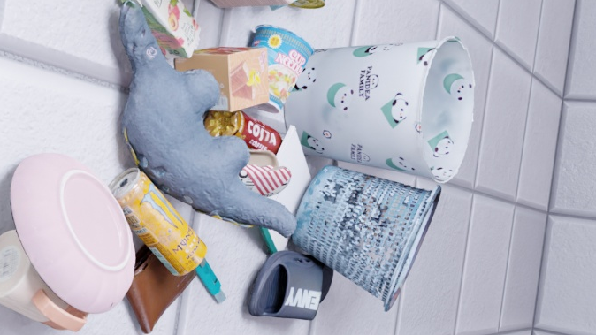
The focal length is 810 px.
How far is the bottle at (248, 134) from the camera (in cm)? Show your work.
Edge pixels: (205, 117), (281, 143)
Real size: about 12.1 cm
Apparent size = sqrt((281 - 205)^2 + (143 - 117)^2) = 80 px
Depth = focal length * real size / apparent size = 810 * 12.1 / 80 = 122.5 cm
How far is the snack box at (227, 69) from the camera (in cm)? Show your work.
Edge pixels: (174, 66), (268, 66)
Real size: about 12.8 cm
Apparent size = 268 - 174 = 94 px
Depth = focal length * real size / apparent size = 810 * 12.8 / 94 = 110.3 cm
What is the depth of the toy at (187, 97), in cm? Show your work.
Edge pixels: (124, 5), (248, 225)
Real size: about 31.7 cm
Apparent size = sqrt((248 - 124)^2 + (225 - 5)^2) = 253 px
Depth = focal length * real size / apparent size = 810 * 31.7 / 253 = 101.5 cm
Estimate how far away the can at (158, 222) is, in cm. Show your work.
Edge pixels: (116, 177), (195, 269)
Real size: about 15.4 cm
Apparent size = sqrt((195 - 116)^2 + (269 - 177)^2) = 121 px
Depth = focal length * real size / apparent size = 810 * 15.4 / 121 = 103.1 cm
